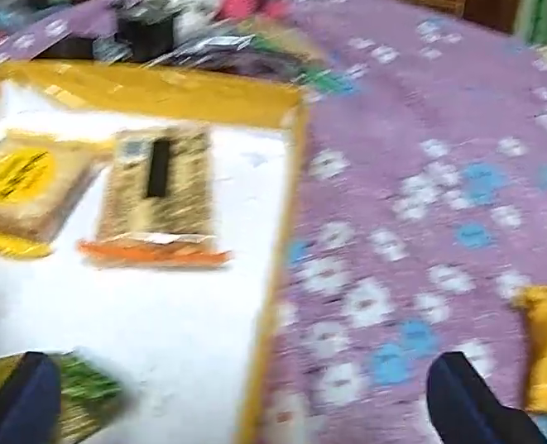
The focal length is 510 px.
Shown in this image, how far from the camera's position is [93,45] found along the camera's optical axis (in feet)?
1.487

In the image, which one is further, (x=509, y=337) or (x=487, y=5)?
(x=487, y=5)

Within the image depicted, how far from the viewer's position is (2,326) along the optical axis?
20.3cm

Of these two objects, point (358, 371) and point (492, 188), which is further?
point (492, 188)

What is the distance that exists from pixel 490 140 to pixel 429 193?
0.115 meters

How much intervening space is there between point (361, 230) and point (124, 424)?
6.28 inches

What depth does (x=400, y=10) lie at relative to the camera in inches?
24.29

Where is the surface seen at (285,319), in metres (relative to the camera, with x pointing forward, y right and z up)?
(0.214, 0.005, -0.042)

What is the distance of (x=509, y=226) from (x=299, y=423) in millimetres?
196

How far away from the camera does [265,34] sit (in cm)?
41.8

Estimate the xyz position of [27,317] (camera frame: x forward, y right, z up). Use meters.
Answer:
(0.209, -0.111, -0.044)

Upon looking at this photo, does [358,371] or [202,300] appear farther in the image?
[202,300]

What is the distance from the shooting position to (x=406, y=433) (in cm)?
18.0

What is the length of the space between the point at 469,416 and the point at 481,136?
344mm

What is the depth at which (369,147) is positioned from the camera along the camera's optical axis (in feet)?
1.144

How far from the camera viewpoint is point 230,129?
1.112 feet

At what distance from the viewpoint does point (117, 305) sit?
221 millimetres

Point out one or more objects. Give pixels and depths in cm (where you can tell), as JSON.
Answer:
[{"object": "yellow cracker pack", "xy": [24, 180], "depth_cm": 25.6}, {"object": "green-yellow packet", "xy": [82, 399], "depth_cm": 16.4}, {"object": "yellow-rimmed white tray", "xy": [264, 284]}, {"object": "orange-edged biscuit pack", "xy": [156, 197], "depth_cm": 25.4}]
